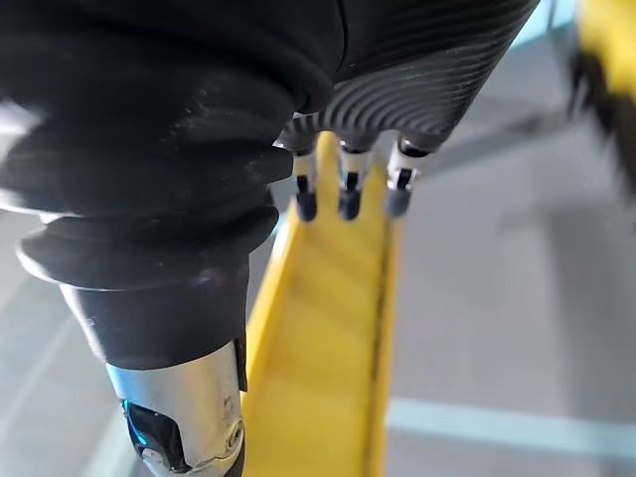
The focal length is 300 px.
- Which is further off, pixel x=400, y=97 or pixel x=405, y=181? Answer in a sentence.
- My answer is pixel x=405, y=181.
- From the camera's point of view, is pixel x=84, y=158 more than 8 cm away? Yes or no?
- no
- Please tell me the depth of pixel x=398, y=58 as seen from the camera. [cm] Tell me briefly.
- 6.2 cm from the camera.
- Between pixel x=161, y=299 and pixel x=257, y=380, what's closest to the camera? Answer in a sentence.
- Pixel x=161, y=299 is closest.
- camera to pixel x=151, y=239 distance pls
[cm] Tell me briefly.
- About 4.3 cm.
